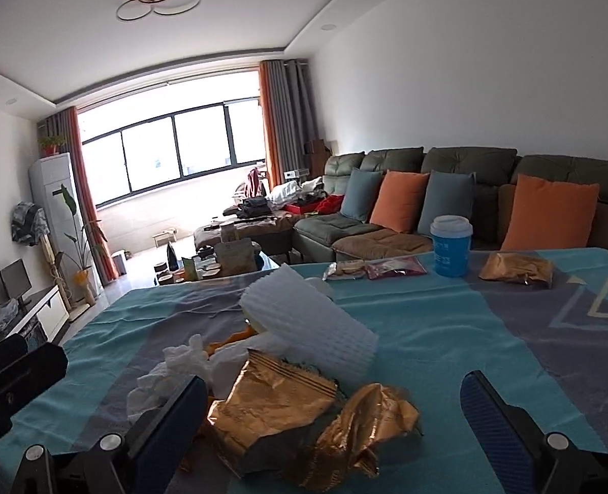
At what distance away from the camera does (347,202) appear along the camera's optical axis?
2.511 metres

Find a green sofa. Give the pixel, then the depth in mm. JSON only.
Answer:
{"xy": [473, 177], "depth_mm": 1373}

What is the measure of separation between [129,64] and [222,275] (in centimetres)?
298.8

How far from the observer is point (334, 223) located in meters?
2.293

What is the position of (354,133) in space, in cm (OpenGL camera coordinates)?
(51.8, 123.7, -317.5)

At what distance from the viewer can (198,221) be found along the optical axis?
5199 millimetres

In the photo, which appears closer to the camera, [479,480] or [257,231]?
[479,480]

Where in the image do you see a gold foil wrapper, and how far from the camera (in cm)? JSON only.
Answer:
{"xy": [279, 412], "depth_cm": 16.9}

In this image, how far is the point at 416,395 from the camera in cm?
20.8

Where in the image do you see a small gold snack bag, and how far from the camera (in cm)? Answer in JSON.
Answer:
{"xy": [515, 270], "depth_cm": 35.4}

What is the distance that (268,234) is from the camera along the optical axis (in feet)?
8.668

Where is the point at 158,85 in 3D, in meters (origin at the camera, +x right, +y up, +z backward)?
(-1.918, 2.164, -3.359)

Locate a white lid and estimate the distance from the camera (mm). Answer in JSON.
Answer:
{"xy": [452, 226], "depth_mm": 384}

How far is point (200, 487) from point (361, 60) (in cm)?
334.6

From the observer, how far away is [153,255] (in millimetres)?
4353

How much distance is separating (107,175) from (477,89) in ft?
17.483

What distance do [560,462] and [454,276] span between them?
38.9cm

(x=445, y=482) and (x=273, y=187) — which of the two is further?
(x=273, y=187)

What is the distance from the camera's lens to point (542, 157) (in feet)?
3.899

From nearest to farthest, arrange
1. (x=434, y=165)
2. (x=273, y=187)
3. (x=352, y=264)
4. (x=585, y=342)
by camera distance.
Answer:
(x=585, y=342) < (x=352, y=264) < (x=434, y=165) < (x=273, y=187)

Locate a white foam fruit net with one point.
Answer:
(315, 330)

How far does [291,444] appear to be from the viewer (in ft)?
0.525
